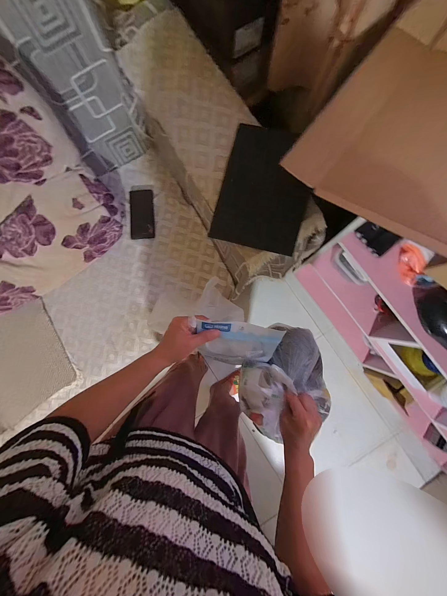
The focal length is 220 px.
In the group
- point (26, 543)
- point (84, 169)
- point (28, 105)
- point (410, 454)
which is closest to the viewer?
point (26, 543)

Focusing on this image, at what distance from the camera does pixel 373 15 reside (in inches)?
18.64

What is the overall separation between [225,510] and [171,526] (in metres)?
0.075

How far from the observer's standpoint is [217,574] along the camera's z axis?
7.64 inches

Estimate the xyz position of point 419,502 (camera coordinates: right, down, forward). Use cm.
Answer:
(81.2, 84.9, 91.9)

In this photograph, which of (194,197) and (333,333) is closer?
(194,197)

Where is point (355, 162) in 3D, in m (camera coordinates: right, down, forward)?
(0.281, -0.288, 0.470)

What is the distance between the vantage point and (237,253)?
69.1 centimetres

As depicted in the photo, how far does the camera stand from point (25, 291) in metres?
0.756

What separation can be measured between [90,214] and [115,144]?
291mm

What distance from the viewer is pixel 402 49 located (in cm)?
43.5

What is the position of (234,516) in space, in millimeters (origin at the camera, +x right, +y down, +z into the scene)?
(13, 247, 250)

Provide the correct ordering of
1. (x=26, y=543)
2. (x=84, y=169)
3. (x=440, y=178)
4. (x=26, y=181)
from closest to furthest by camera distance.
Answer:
1. (x=26, y=543)
2. (x=440, y=178)
3. (x=26, y=181)
4. (x=84, y=169)

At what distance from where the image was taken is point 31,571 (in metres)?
0.143

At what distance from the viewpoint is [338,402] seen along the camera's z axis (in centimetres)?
109.8

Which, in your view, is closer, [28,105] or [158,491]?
[158,491]

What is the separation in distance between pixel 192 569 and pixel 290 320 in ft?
3.493

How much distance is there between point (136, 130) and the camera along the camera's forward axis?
78.4 centimetres

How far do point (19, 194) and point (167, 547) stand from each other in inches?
34.50

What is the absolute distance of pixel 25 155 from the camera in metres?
0.589

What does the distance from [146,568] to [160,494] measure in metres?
0.056

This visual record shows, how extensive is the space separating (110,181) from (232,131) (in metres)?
0.508

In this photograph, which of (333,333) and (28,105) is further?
(333,333)
